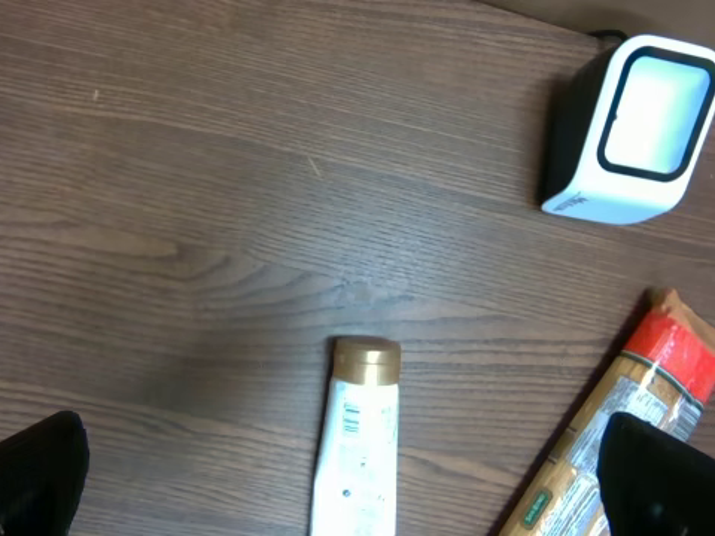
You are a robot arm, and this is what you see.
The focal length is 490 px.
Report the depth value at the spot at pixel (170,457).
The depth is 353 millimetres.

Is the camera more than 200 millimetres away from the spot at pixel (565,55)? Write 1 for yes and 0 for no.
1

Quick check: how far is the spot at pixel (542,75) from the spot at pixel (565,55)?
Close to 28 millimetres.

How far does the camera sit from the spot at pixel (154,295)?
The depth is 356 millimetres.

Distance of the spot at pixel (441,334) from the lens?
I'd estimate 395 millimetres.

